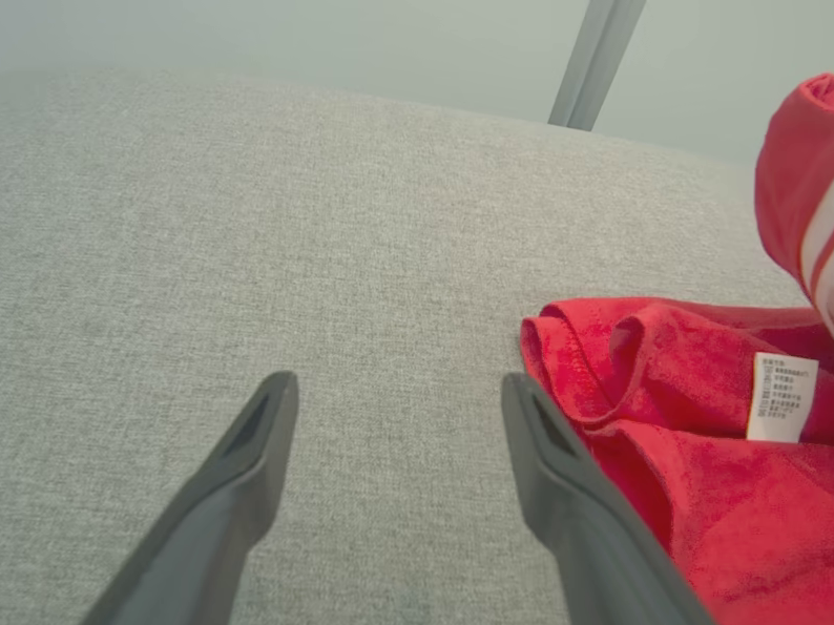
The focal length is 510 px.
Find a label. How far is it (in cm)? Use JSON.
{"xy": [783, 374], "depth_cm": 18.2}
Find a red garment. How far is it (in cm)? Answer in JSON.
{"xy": [800, 526], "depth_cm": 16.1}
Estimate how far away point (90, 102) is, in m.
0.332
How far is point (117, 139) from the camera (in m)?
0.291
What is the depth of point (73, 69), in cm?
38.3
